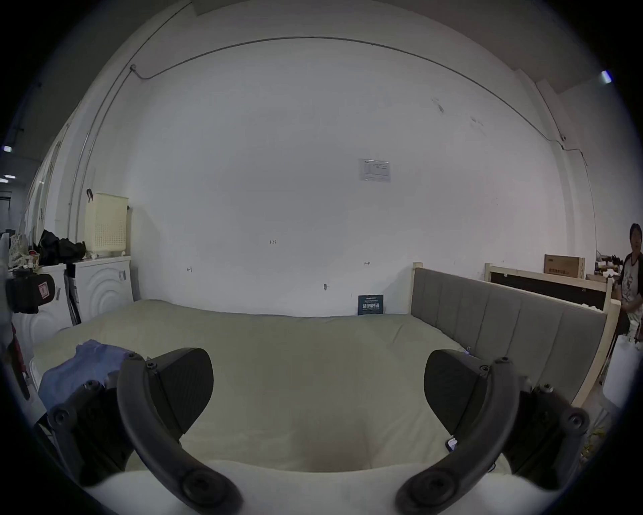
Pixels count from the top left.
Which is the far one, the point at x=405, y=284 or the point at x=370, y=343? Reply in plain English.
I'd go with the point at x=405, y=284.
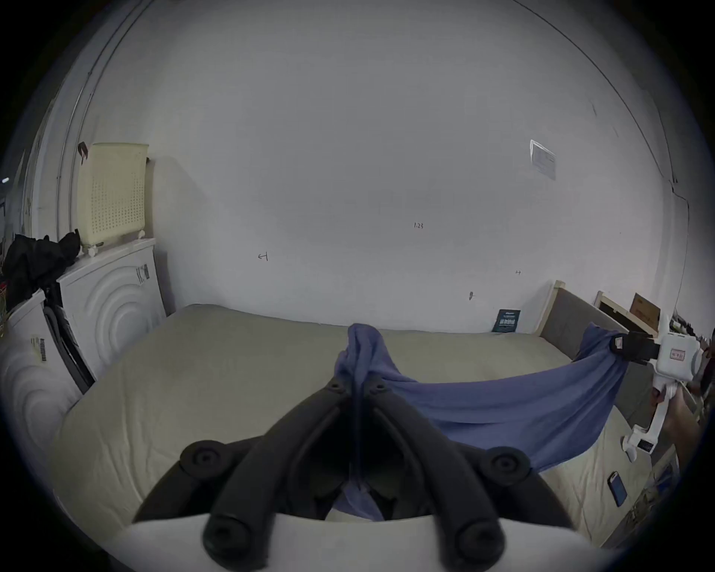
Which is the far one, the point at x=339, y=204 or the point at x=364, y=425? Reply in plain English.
I'd go with the point at x=339, y=204.
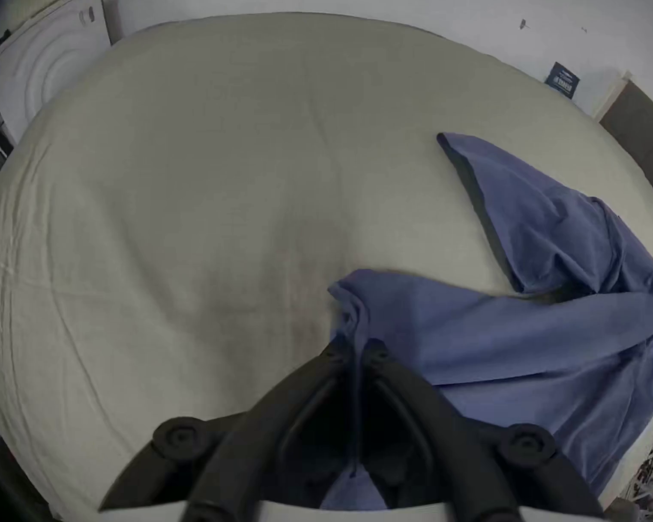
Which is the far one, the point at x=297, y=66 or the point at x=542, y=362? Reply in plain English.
I'd go with the point at x=297, y=66.
